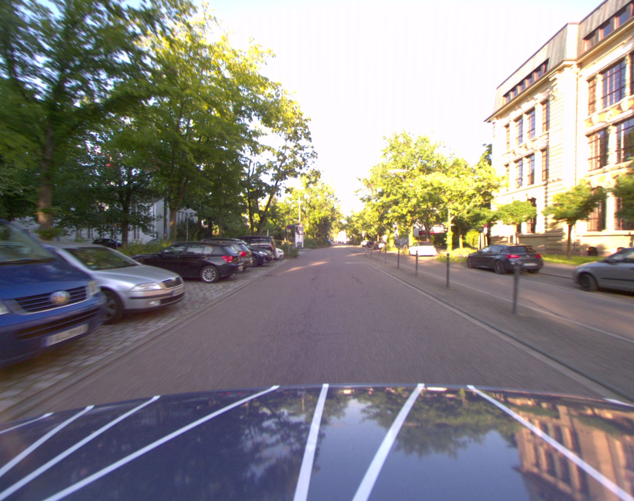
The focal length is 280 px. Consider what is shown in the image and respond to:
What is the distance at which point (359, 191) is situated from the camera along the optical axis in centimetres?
3163

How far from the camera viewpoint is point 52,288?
12.1 ft

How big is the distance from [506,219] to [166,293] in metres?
25.6

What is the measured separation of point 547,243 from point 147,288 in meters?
31.2

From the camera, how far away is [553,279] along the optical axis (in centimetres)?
1164

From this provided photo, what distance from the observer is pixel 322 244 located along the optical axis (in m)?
64.3

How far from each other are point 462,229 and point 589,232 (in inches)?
477

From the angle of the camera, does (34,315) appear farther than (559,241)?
No

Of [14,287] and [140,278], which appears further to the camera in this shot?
[140,278]

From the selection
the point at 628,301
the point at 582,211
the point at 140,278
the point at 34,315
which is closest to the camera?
the point at 34,315

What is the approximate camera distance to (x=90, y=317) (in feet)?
12.9

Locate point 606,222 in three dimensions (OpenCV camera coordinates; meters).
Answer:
(22.12, -2.17, 20.67)

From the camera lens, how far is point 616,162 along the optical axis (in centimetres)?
2003

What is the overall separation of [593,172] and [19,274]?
105 ft

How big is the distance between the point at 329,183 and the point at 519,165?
3453 centimetres

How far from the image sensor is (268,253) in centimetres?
1590

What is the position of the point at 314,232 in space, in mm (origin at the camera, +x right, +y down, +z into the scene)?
(-396, -4446, 67534)

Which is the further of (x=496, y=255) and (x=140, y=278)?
(x=496, y=255)

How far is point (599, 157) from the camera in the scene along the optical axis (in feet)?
75.1

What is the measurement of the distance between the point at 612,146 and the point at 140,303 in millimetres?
30774

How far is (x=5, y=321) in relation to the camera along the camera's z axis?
10.0 ft

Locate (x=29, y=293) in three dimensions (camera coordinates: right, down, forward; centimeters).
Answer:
(-334, 49, 341)

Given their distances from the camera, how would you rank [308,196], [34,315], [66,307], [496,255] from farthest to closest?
[308,196] > [496,255] > [66,307] > [34,315]
